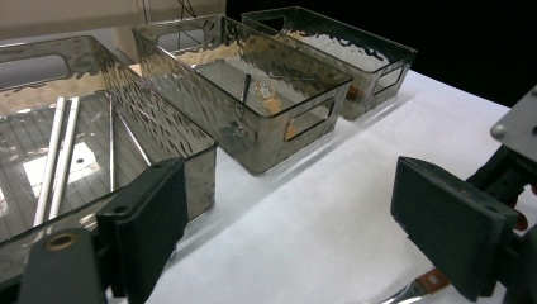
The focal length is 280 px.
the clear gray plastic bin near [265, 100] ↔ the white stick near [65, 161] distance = 25.3cm.
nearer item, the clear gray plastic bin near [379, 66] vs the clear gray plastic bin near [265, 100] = The clear gray plastic bin near [265, 100].
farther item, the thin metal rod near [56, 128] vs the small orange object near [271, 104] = The small orange object.
